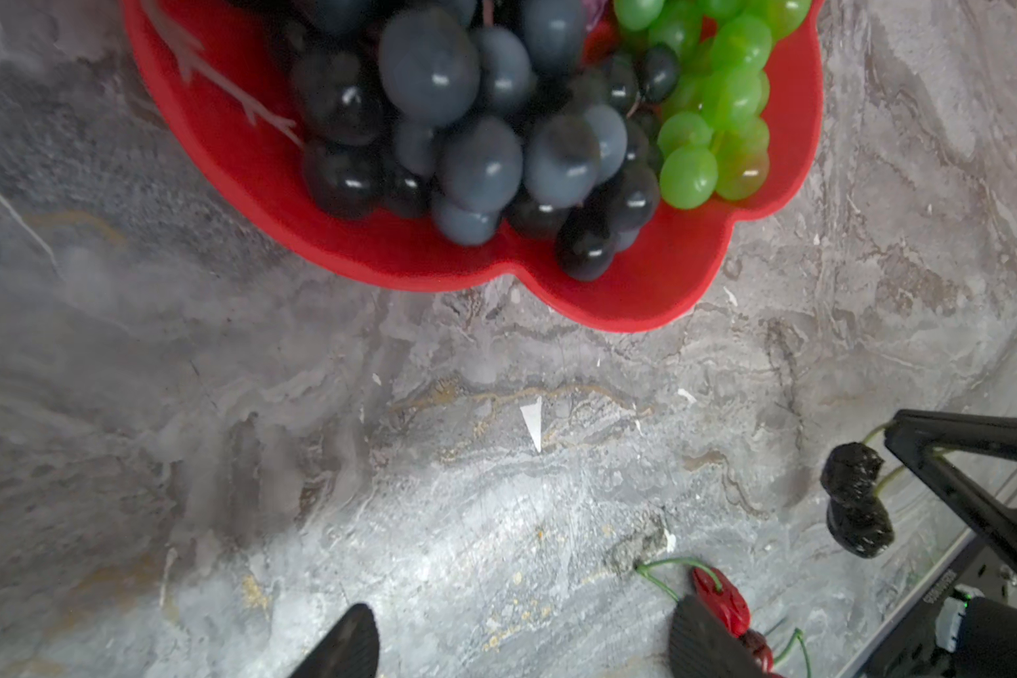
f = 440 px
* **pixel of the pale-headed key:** not in this picture
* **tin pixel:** not in frame
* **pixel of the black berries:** (855,505)
